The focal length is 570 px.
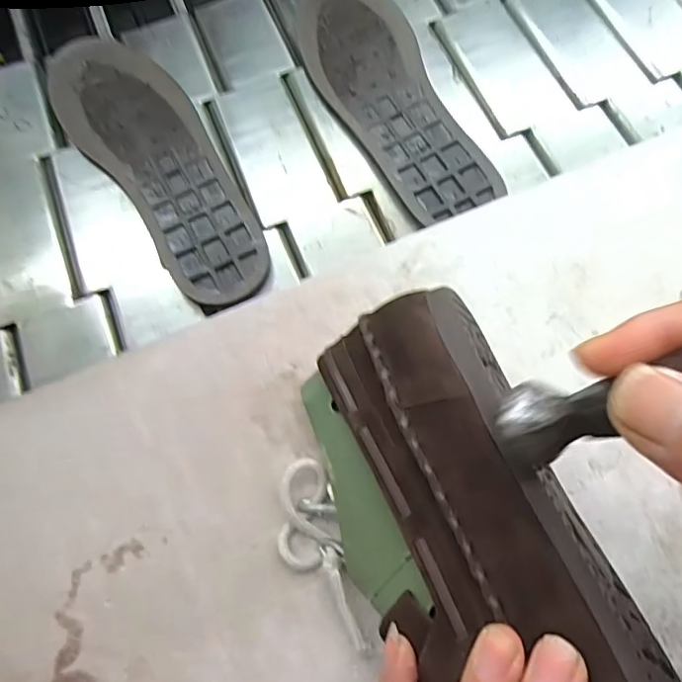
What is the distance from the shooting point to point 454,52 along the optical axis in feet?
1.456

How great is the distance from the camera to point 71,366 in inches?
14.27

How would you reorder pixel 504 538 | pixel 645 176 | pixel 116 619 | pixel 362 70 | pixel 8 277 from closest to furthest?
1. pixel 504 538
2. pixel 116 619
3. pixel 645 176
4. pixel 8 277
5. pixel 362 70

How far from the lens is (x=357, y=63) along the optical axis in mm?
434

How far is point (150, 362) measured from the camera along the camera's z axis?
0.304 meters

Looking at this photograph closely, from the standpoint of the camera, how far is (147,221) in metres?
0.388

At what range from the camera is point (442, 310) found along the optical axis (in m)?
0.232

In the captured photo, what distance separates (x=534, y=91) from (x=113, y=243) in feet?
1.080

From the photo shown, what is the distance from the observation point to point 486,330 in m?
0.300

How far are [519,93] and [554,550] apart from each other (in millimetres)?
353

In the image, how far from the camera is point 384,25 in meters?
0.442

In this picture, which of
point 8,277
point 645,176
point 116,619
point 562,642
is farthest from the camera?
point 8,277

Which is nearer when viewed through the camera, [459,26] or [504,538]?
[504,538]

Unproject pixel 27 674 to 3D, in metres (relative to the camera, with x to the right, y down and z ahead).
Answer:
(-0.137, 0.146, 0.248)

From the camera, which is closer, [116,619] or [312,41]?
[116,619]

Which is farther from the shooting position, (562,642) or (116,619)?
(116,619)

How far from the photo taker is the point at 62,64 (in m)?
0.441

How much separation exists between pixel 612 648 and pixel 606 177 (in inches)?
10.42

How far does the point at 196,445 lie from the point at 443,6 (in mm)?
399

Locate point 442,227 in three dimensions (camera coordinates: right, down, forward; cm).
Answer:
(5.9, -6.6, 32.9)

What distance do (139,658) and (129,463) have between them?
0.088m

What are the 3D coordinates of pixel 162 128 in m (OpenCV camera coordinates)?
(-0.132, -0.156, 0.417)

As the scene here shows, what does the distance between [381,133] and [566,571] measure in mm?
318
